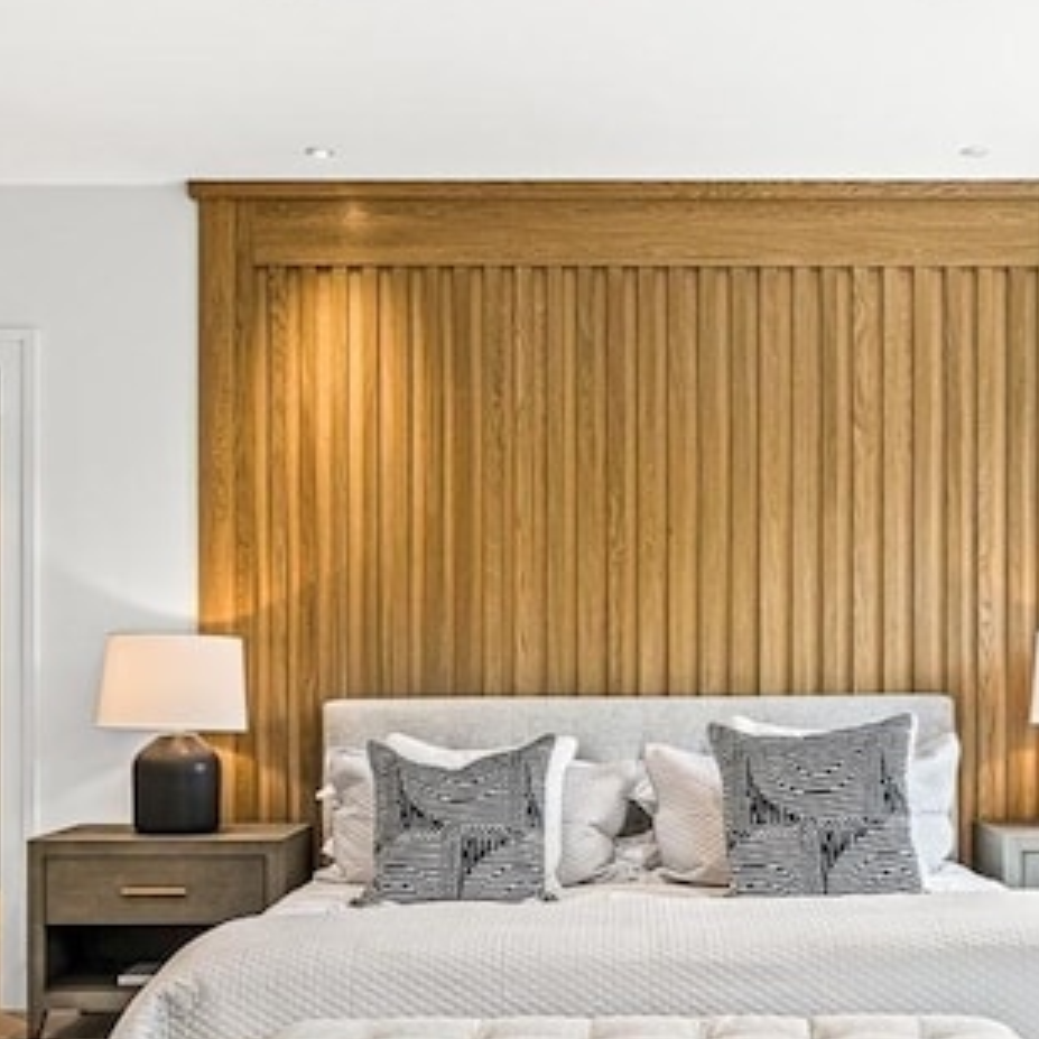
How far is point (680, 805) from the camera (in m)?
4.875
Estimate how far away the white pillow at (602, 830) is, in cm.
496.9
